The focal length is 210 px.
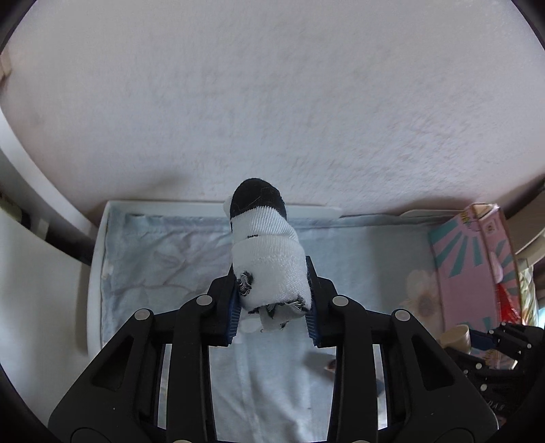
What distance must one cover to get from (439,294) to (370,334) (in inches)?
13.80

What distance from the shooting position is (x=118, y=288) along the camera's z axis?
0.202m

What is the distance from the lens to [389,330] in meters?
0.060

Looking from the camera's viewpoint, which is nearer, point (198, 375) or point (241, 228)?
point (198, 375)

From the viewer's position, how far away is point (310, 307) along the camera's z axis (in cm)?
7.8

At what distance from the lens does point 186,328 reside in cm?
5.9

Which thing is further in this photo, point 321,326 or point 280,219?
point 280,219

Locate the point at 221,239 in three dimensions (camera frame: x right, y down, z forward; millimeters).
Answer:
(-63, 23, 259)

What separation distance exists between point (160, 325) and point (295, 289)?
0.180 ft

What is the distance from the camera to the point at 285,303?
7.9 cm

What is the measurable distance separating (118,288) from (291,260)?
240 millimetres

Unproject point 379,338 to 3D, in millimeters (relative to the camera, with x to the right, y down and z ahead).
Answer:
(41, 44, 61)

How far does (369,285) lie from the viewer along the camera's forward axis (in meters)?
0.267

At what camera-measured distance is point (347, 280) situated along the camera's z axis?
263mm

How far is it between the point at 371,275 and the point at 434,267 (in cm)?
15.0

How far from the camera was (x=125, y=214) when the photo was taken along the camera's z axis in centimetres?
23.6

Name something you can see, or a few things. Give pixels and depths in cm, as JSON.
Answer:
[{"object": "rolled black-and-white sock", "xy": [269, 262], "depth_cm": 8.8}]

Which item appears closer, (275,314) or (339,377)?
(339,377)
